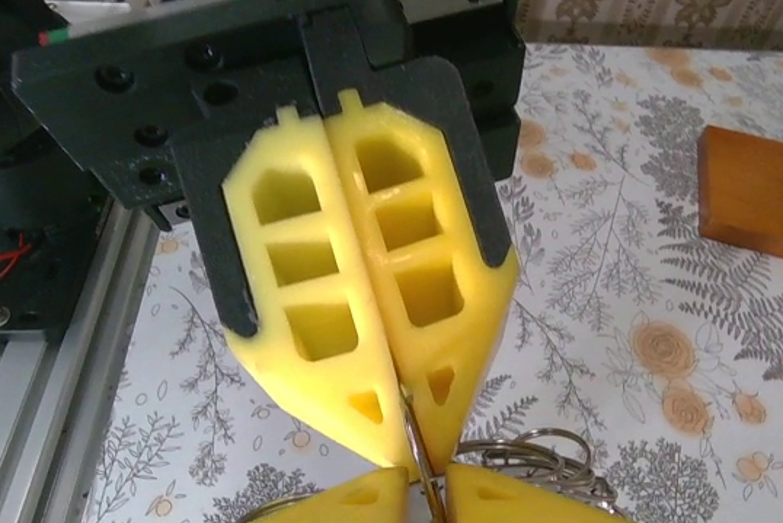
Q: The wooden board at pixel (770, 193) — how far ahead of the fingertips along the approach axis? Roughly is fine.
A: approximately 34 cm
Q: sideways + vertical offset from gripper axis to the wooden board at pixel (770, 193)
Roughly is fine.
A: 27 cm to the right, then 5 cm down
